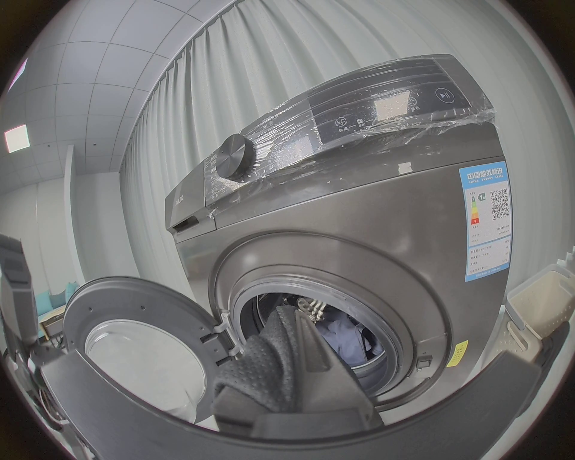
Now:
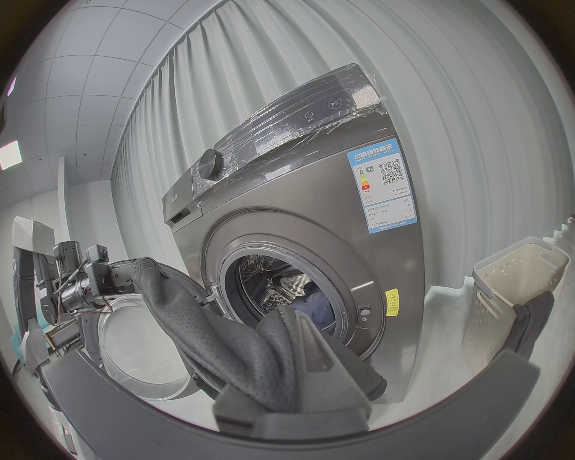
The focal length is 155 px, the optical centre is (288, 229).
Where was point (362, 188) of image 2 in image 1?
[471, 221]
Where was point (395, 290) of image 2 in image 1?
[466, 342]
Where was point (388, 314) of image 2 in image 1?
[449, 364]
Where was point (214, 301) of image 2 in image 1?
[224, 332]
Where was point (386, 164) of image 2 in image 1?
[496, 193]
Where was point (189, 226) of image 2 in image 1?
[196, 239]
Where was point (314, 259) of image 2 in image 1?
[380, 308]
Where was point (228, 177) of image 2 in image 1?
[263, 179]
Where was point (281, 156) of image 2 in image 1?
[359, 156]
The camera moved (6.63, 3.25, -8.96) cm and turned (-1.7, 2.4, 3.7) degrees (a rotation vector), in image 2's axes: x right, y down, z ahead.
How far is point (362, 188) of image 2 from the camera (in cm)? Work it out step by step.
In image 1: (471, 221)
Lens distortion: too large to triangulate
Depth ≈ 18.5 cm
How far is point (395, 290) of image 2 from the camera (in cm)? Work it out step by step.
In image 1: (466, 342)
Lens distortion: too large to triangulate
Depth ≈ 19.8 cm
